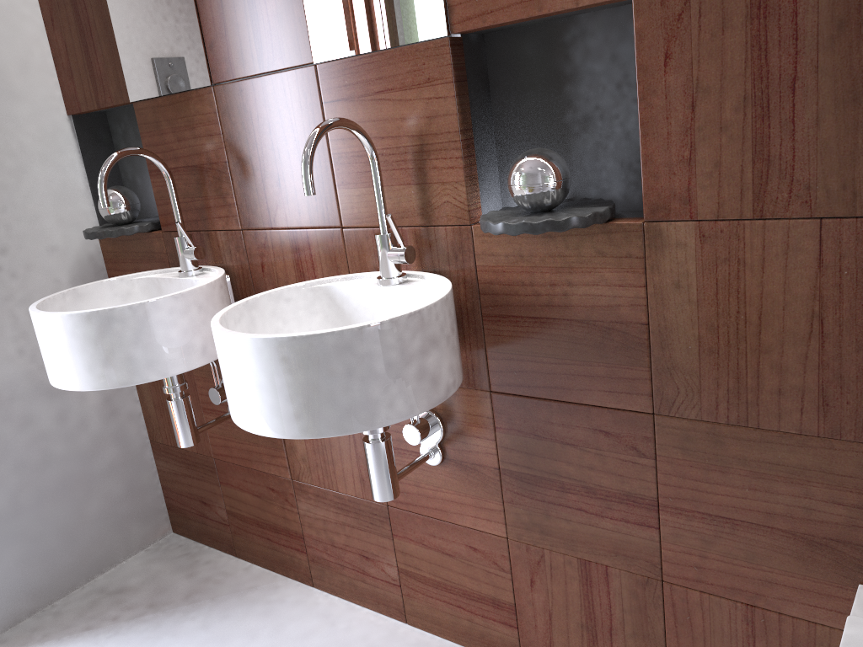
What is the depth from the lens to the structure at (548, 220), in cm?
123.5
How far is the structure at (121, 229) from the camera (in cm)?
198.9
